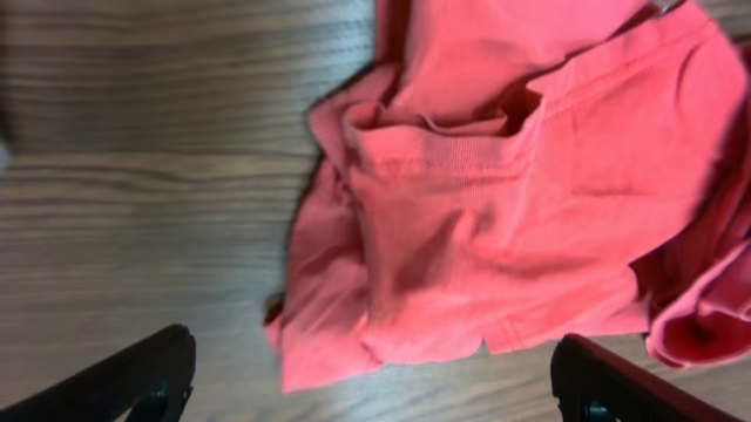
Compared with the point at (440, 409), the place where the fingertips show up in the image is higher.
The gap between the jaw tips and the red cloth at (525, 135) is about 12 cm.
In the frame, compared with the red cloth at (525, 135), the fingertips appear lower.
